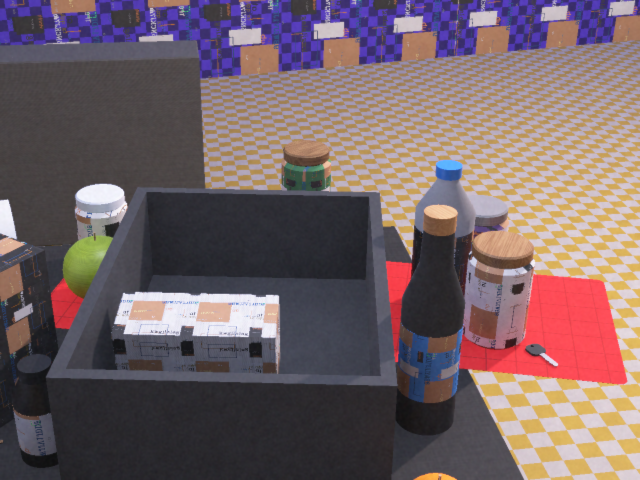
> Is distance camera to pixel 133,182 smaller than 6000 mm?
yes
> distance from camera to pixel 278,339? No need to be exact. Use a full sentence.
Along the camera's viewing axis, pixel 278,339 is 955 mm out.
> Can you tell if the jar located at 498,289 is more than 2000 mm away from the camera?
no
